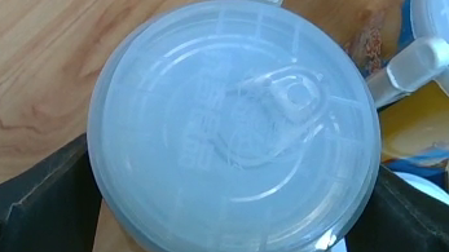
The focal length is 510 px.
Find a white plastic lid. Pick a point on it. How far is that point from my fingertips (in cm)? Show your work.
Where the fingertips would meet: pixel (224, 152), depth ~ 14.9 cm
White plastic lid: pixel (234, 127), depth ~ 11.2 cm
Ahead = object depth - fingertip depth = 11.2 - 14.9 = -3.7 cm
Right of the fingertips ~ 0.3 cm
Down from the fingertips ~ -1.0 cm
Total distance = sqrt(ahead**2 + right**2 + down**2) = sqrt((-3.7)**2 + 0.3**2 + (-1.0)**2) = 3.8 cm
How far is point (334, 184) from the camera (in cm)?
11.0
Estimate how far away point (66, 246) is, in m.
0.102
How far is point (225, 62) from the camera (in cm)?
11.8
